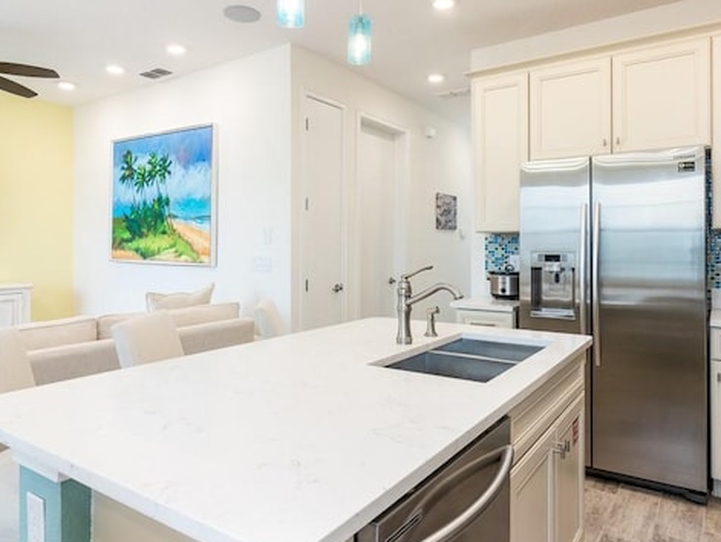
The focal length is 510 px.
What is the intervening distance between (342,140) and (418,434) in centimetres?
353

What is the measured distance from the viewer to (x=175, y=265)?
471 cm

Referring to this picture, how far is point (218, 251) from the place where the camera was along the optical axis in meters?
4.32

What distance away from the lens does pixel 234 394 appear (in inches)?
52.4

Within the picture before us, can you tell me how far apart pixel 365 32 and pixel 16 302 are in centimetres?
476

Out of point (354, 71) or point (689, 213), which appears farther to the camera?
point (354, 71)

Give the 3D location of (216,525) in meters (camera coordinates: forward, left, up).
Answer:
(0.71, 0.19, -0.35)

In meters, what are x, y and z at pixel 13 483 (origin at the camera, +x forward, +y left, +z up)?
(1.53, 1.01, -0.61)

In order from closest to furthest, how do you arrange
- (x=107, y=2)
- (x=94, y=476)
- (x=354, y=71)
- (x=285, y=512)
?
(x=285, y=512)
(x=94, y=476)
(x=107, y=2)
(x=354, y=71)

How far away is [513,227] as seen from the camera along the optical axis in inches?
136

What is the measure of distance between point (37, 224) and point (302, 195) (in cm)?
344

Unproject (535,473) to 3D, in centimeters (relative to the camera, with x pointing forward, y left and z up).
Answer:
(150, -52, -60)

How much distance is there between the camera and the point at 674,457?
8.69 feet

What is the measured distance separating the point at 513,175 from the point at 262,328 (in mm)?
2041

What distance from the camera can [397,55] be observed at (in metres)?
3.96

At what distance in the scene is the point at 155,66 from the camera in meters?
4.36

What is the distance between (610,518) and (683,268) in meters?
1.30

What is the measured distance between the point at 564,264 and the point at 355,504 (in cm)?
253

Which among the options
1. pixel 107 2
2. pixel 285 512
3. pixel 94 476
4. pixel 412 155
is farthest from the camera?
pixel 412 155

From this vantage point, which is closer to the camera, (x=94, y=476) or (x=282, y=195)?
(x=94, y=476)

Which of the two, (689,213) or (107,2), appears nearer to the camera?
(689,213)

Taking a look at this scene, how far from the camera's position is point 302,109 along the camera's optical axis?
12.7 ft

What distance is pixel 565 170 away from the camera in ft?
9.69
